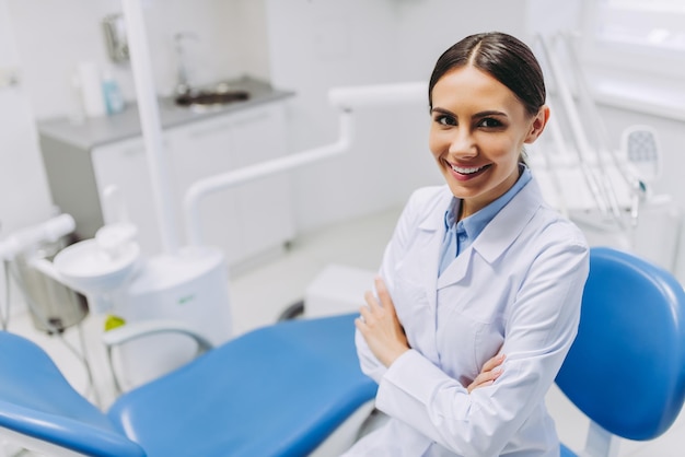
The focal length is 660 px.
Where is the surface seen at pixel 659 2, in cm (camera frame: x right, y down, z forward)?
(126, -90, 262)

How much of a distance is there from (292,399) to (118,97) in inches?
71.9

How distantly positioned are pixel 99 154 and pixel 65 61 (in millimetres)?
603

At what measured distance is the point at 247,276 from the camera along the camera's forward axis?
323cm

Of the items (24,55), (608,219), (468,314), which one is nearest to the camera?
(468,314)

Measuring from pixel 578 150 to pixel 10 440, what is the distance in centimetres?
173

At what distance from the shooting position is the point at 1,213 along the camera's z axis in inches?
110

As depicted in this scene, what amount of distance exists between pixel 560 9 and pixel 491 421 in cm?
241

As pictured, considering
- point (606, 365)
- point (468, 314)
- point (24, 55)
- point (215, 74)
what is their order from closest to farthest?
point (468, 314) < point (606, 365) < point (24, 55) < point (215, 74)

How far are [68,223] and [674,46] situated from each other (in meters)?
2.33

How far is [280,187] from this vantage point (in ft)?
10.7

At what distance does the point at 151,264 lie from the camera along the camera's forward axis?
2.06m

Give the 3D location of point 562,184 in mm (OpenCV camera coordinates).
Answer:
(668, -134, 1997)

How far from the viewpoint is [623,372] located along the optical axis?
123cm

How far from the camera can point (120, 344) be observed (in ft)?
6.38

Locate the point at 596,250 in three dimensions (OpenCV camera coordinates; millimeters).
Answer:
(513, 45, 1328)

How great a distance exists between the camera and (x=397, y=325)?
117cm

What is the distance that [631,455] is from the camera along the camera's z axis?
6.30 ft

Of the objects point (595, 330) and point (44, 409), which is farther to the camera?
point (595, 330)

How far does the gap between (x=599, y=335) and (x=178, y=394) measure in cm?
104

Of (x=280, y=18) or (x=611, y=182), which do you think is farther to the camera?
(x=280, y=18)

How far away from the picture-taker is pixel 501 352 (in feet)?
3.28

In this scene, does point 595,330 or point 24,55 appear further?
point 24,55
